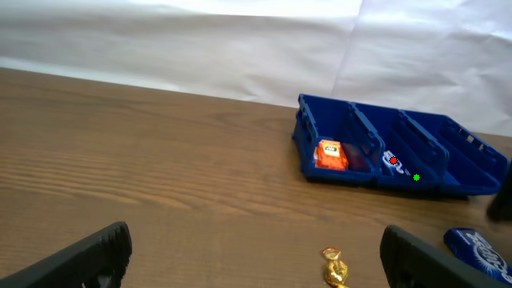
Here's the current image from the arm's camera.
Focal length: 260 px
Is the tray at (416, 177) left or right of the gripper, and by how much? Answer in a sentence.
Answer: The sideways correction needed to align the end effector with the tray at (416, 177) is 26.7 cm to the right.
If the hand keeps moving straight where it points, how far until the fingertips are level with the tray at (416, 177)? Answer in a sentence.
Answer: Ignoring sideways offset, the tray at (416, 177) is ahead of the fingertips along the approach axis by 29.6 cm.
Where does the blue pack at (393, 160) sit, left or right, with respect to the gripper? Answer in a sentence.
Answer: To grasp the blue pack at (393, 160), the jaws have to slide right.
